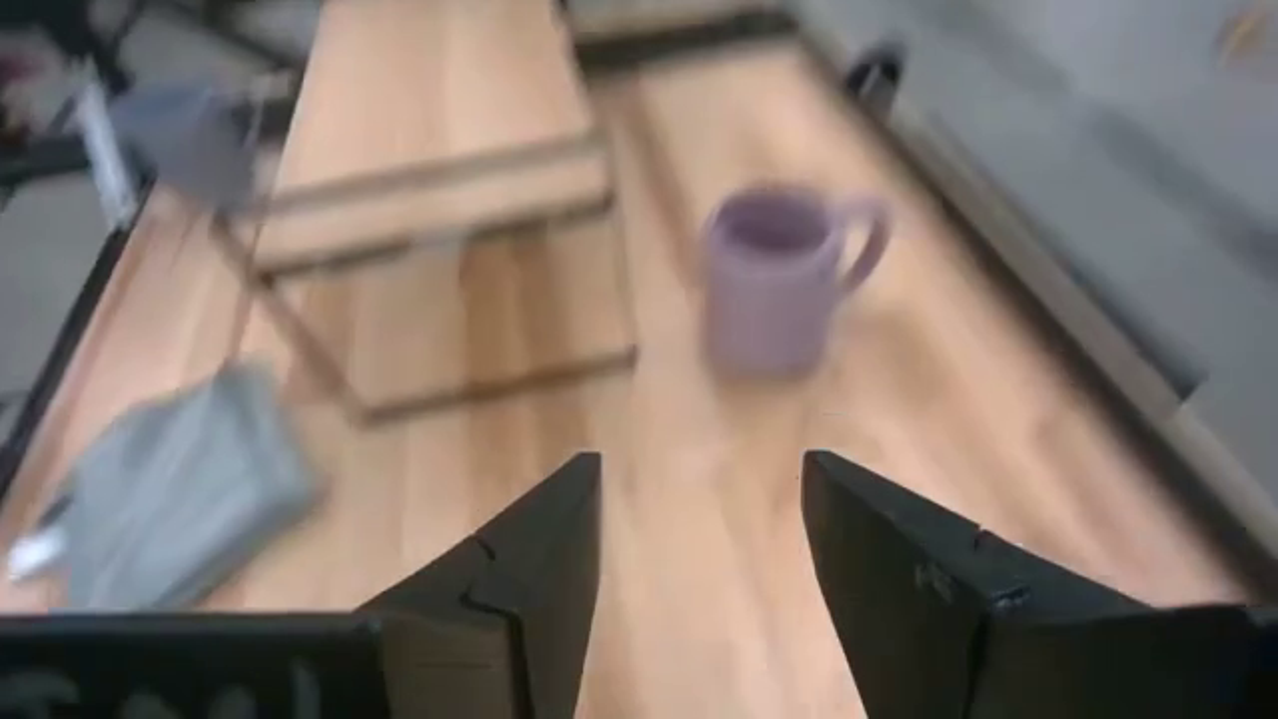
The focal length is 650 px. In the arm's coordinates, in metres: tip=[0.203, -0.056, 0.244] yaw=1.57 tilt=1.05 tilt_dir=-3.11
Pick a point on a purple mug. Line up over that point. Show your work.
Purple mug: at (769, 270)
Going straight down, the gripper lands: below the image
Error right in the image ≈ 0.056 m
Error up in the image ≈ 0.226 m
Image right, in the arm's axes = (cos(yaw), sin(yaw)) = (cos(1.57), sin(1.57)) = (0.001, 1.000)
Image up, in the arm's axes = (-sin(yaw), cos(yaw)) = (-1.000, 0.001)
Move = error right × image right + error up × image up = 0.056 × (0.001, 1.000) + 0.226 × (-1.000, 0.001) = (-0.226, 0.056) m
Goal = tip + move = (0.203, -0.056) + (-0.226, 0.056) = (-0.023, 0.000) m
Length of the move = √((-0.226)² + 0.056²) = 0.233 m
Lined up before the move (within 0.02 m)? 0.233 ≥ 0.02, so no
